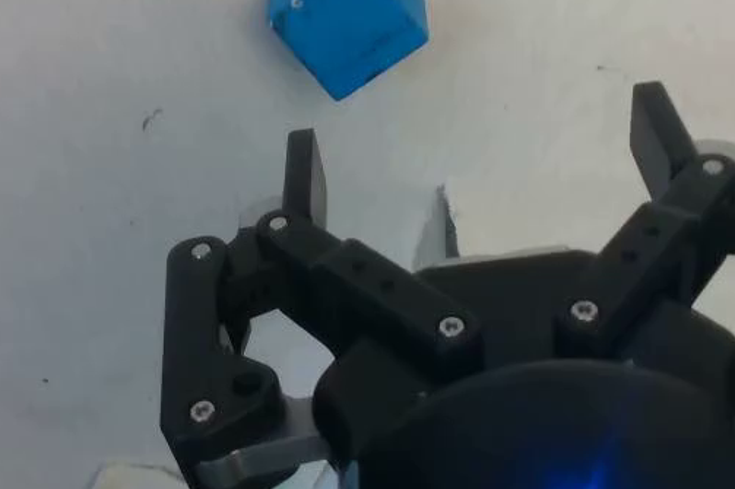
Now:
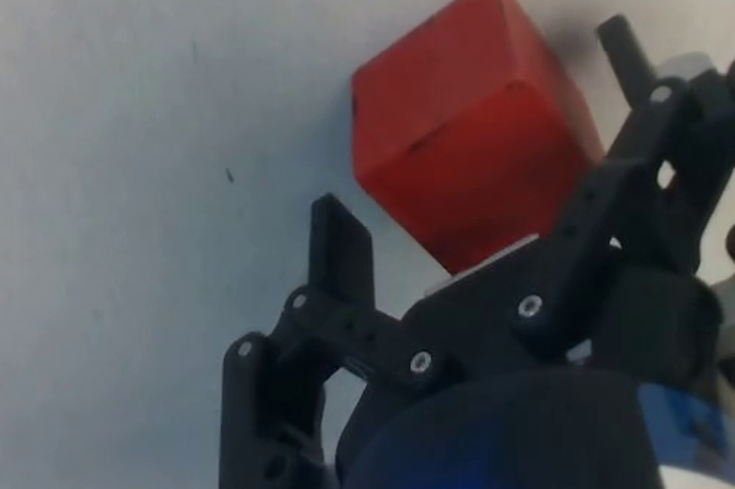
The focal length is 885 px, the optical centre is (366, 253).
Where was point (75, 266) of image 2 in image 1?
out of view
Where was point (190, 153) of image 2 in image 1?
out of view
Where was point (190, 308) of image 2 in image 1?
out of view
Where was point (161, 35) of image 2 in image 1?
out of view
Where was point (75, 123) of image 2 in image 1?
out of view
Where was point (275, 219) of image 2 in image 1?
out of view
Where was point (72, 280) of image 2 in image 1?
out of view
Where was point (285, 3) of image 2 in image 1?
out of view
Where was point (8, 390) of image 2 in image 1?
out of view
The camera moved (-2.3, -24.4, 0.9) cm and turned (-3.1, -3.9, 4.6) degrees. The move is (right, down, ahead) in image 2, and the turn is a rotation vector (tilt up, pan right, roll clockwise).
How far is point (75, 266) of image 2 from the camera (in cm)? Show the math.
Match in image 1: out of view, so can't triangulate
Estimated depth ≈ 30.5 cm
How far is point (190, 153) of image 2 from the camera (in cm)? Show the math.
Match in image 1: out of view, so can't triangulate
Estimated depth ≈ 27.4 cm
